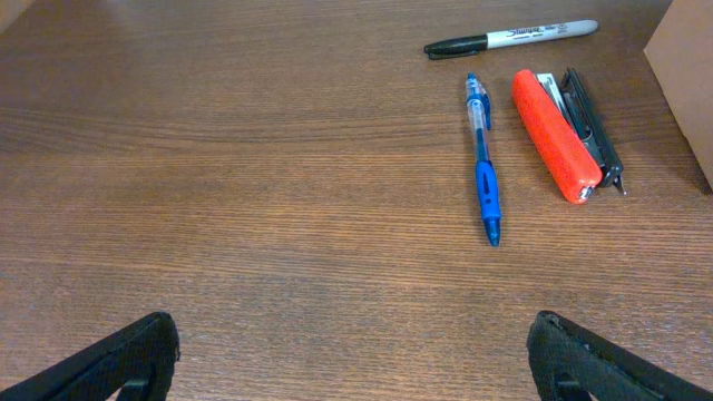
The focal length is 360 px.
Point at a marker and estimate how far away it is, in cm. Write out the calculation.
Location: (461, 46)
Endpoints: (426, 53), (597, 23)
Size in the image = √((597 − 426)² + (53 − 23)²) = 174 px
Physical size ≈ 13.6 cm
Depth = focal length × physical size ÷ size in the image = 360 × 13.6 ÷ 174 = 28.1 cm
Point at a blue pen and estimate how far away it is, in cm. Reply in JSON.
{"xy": [479, 100], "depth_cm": 25.9}
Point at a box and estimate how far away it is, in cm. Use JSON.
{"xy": [680, 48], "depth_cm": 23.2}
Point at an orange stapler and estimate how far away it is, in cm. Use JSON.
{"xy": [573, 166], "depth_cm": 20.5}
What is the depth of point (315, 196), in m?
0.248
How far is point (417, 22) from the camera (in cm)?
33.6
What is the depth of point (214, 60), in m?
0.354
